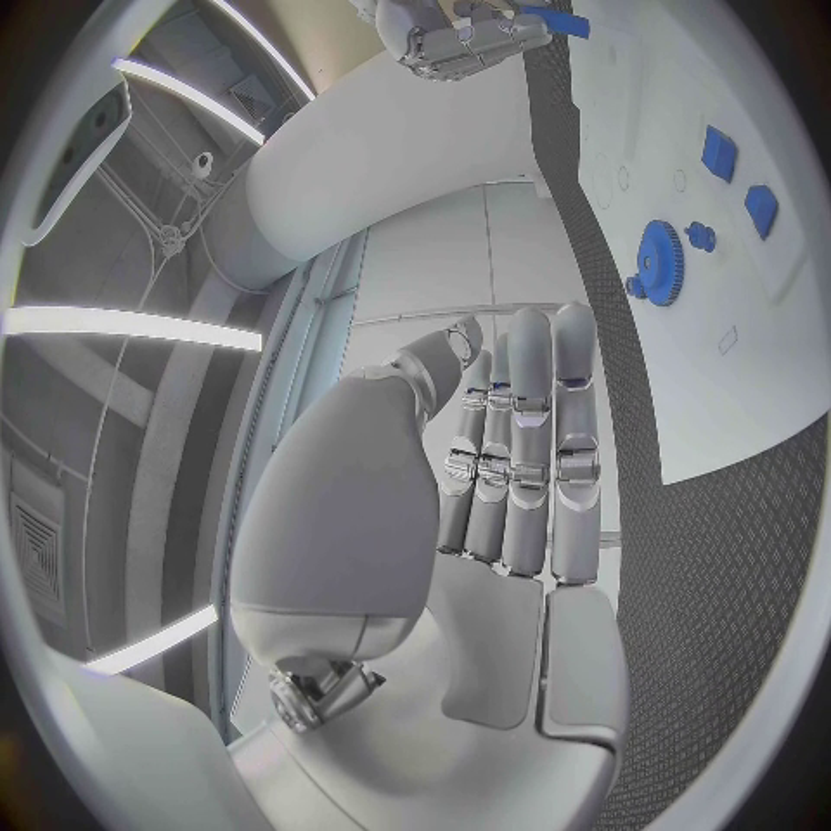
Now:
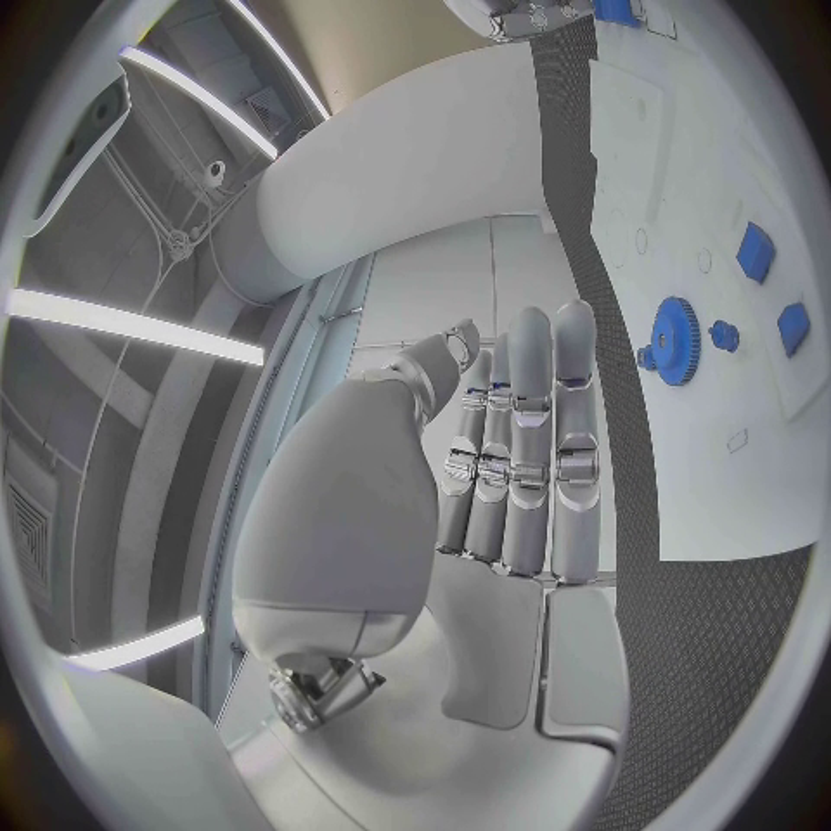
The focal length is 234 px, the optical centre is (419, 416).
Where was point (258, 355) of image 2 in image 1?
[256, 341]
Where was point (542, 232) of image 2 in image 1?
[537, 197]
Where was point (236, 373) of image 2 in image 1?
[235, 360]
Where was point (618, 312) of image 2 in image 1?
[608, 252]
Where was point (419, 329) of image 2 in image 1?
[416, 301]
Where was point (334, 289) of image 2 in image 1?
[329, 269]
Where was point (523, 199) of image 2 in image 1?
[515, 165]
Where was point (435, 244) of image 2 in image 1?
[428, 216]
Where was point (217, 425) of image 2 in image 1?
[219, 415]
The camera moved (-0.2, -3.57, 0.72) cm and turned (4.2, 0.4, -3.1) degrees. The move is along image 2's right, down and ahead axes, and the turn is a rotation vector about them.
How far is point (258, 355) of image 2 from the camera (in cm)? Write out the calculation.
Same point in image 1: (256, 341)
Lens distortion: too large to triangulate
Depth ≈ 121.3 cm
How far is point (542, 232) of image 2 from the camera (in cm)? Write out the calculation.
Same point in image 1: (537, 197)
Lens distortion: too large to triangulate
Depth ≈ 125.0 cm
